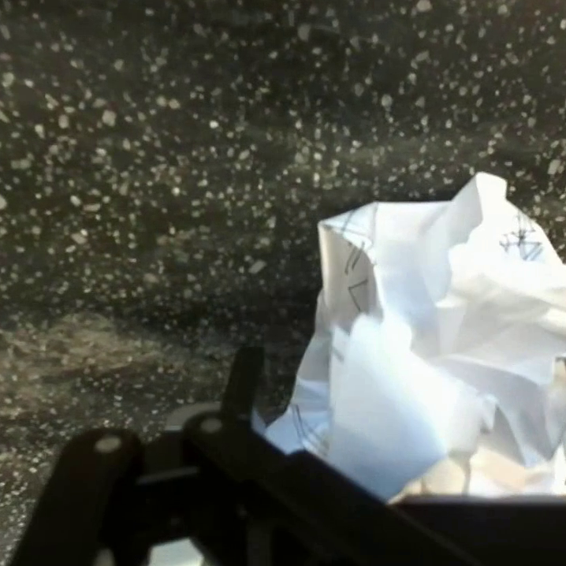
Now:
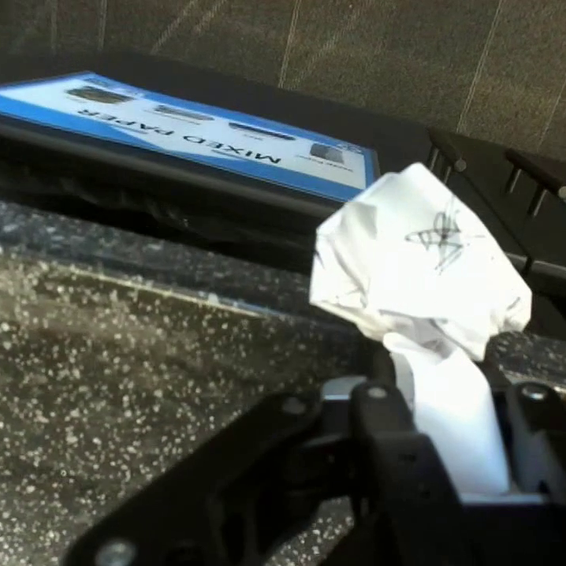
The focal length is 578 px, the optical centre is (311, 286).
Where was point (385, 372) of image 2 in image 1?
moved
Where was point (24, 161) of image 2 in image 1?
out of view
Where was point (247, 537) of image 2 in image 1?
on the gripper
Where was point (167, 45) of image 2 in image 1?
out of view
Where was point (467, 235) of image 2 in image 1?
moved
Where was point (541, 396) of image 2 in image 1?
on the gripper
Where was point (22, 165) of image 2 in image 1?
out of view
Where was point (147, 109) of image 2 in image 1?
out of view
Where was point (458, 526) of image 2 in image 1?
on the gripper
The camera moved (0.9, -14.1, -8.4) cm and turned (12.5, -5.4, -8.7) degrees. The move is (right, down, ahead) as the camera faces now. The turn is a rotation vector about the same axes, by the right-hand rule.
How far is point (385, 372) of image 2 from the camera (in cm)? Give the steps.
Same point in image 1: it moved, so can't triangulate
Estimated depth ≈ 14.7 cm
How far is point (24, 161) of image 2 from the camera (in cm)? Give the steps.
Same point in image 1: out of view, so can't triangulate
Estimated depth ≈ 34.9 cm
